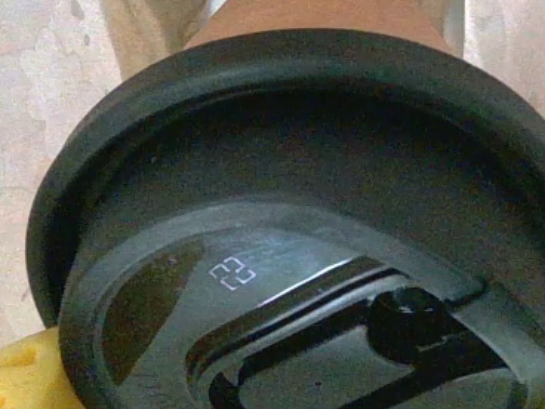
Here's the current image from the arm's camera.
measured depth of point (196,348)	84 millimetres.
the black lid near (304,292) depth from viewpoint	76 millimetres.
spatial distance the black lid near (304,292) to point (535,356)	31 millimetres.
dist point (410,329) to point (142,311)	37 millimetres.
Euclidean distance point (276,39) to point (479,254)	38 millimetres.
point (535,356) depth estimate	74 millimetres.
